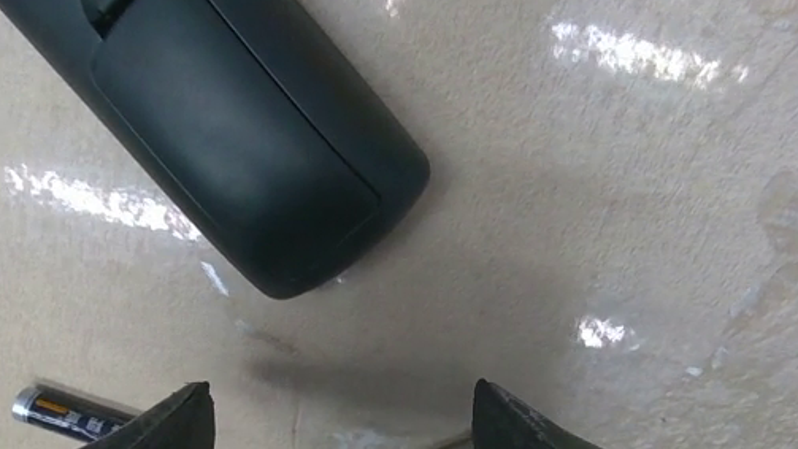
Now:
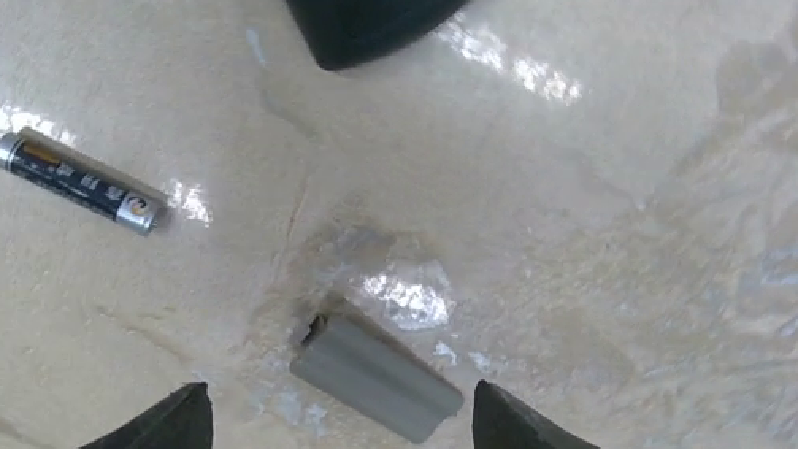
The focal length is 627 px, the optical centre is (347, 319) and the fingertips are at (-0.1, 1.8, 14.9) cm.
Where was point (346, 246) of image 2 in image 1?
out of view
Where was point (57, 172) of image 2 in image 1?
[66, 420]
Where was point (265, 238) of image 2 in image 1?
out of view
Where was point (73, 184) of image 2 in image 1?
[83, 428]
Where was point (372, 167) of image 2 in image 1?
[361, 372]
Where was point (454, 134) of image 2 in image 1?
[441, 328]
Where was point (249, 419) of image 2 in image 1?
out of view
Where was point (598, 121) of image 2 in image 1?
[613, 289]
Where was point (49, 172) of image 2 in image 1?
[60, 420]
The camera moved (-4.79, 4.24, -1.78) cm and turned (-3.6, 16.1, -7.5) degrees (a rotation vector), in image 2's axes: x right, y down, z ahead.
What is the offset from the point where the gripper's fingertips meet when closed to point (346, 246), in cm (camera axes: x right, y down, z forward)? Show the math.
In image 1: out of view, so can't triangulate
Depth by eye ≈ 18.0 cm
Right of the camera = (x - centre x) * depth / focal length = (346 - 347) * 18.0 / 627 = 0.0 cm
Down from the camera = (y - centre y) * depth / focal length = (246 - 319) * 18.0 / 627 = -2.1 cm
Offset = (right, down, depth) - fingertips = (0.0, -2.1, 18.0) - (-0.1, 1.8, 14.9) = (0.1, -3.9, 3.1) cm
Between the fingers? no
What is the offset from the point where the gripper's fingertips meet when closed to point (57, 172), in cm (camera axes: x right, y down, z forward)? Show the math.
In image 1: (66, 420)
Lens distortion: small
Without the rotation = (66, 420) rotated by (3.6, -16.1, 7.5) degrees = (-191, 338)
Disparity in x = -191 - 57 = -248 px
Pixels from centre = -191 - 347 = -538 px
Depth = (focal length * move right - pixels from centre * move ahead) / disparity = (627 * (-4.79) - (-538) * (-1.78)) / (-248) = (-3003.33 - 957.64) / (-248) = -3960.97 / (-248) = 16.0 cm
Right of the camera = (x - centre x) * depth / focal length = (57 - 347) * 16.0 / 627 = -7.4 cm
Down from the camera = (y - centre y) * depth / focal length = (172 - 319) * 16.0 / 627 = -3.8 cm
Offset = (right, down, depth) - fingertips = (-7.4, -3.8, 16.0) - (-0.1, 1.8, 14.9) = (-7.3, -5.6, 1.1) cm
Between the fingers? no
